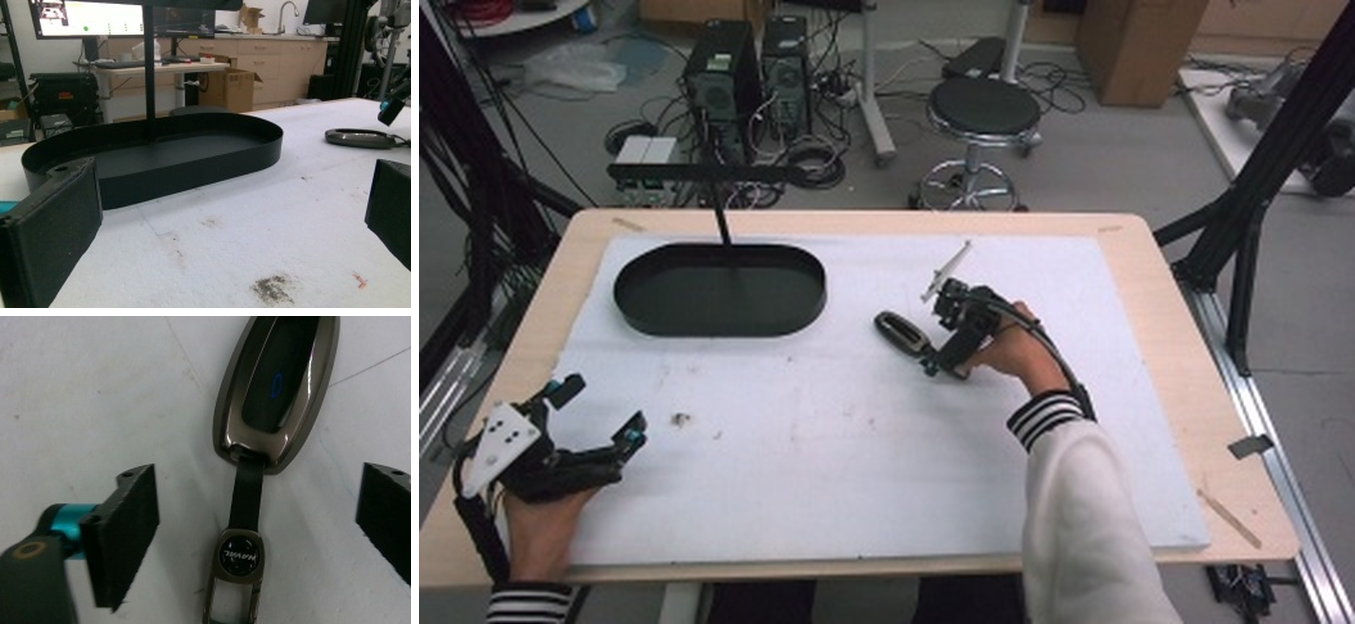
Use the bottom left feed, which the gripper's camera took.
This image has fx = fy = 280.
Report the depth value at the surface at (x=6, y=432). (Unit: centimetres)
The camera is 13.0 cm from the surface at (x=6, y=432).
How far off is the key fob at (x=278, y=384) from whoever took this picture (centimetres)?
11.0 cm or so.
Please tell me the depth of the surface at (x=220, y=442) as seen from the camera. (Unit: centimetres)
Approximately 11.0 cm.
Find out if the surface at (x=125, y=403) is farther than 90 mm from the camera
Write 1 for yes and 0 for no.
1
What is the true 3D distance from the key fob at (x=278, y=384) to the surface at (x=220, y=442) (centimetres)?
I'd say 3.3 cm.
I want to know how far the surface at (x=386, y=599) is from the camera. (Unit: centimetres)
Looks like 10.8 cm.
